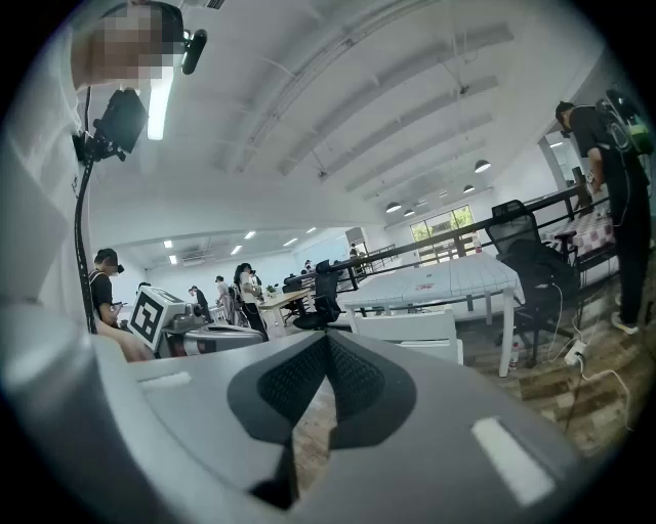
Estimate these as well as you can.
Report the depth value at the surface at (404,190).
A) 1.5 meters
B) 11.6 meters
C) 5.9 meters
D) 3.0 meters
C)
The surface at (236,189) nearer to the lens than the surface at (355,180)?
A) Yes
B) No
A)
I want to know how far the surface at (405,297) is from the camera.
A) 0.9 meters
B) 0.6 meters
A)
Tell me the distance from the viewpoint to the surface at (395,173).
A) 5.0 meters
B) 1.3 meters
C) 2.5 meters
A)
Where along the depth axis is the surface at (374,167), counting from the camera?
A) 8.2 meters
B) 4.6 meters
B)
How far back from the lens is the surface at (244,189)?
A) 5.9 meters
B) 2.8 meters
C) 4.0 meters
B)
If I drew a straight line from the surface at (395,173) to the surface at (236,189), how long would it be?
A) 8.0 meters
B) 3.3 meters
C) 2.1 meters
D) 5.1 meters
D)
how far apart the surface at (355,180) and the surface at (244,189)
A) 3.8 meters
B) 7.2 meters
A)
